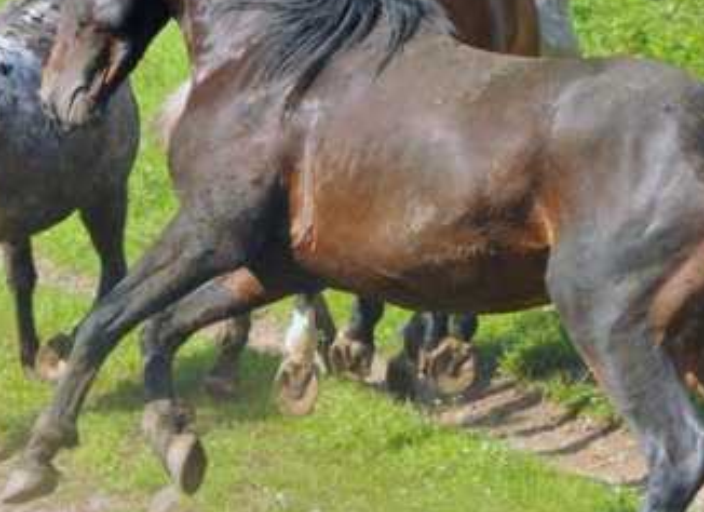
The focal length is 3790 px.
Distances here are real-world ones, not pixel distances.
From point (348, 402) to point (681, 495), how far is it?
612 centimetres

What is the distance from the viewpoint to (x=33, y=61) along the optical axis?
60.3 ft

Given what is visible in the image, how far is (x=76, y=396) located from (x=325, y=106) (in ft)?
4.76

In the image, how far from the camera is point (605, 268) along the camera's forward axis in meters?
11.7

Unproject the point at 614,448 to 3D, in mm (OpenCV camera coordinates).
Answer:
(1203, 881, 17381)

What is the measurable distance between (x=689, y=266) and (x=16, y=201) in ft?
23.2

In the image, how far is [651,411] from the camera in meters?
11.8

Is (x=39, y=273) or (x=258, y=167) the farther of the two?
(x=39, y=273)

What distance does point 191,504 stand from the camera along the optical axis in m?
15.1

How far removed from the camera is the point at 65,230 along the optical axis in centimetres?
2707

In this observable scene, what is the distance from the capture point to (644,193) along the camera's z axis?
11626 mm

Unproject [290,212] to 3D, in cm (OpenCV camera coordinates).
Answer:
(-22, -15, 1350)

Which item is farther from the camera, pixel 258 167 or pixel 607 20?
pixel 607 20

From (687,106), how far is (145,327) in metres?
2.99

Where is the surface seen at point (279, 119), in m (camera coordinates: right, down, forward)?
(-0.26, -0.49, 13.54)

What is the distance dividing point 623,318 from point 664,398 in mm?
289

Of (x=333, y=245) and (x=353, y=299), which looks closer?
(x=333, y=245)

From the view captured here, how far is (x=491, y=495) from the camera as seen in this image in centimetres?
1498

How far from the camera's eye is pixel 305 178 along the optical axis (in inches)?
527

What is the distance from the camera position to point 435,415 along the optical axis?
18.7 m

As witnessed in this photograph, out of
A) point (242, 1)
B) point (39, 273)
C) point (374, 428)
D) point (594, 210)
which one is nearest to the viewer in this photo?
point (594, 210)

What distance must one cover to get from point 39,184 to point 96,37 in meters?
3.90

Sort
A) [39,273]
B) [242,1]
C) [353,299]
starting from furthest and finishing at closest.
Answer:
[39,273] > [353,299] > [242,1]
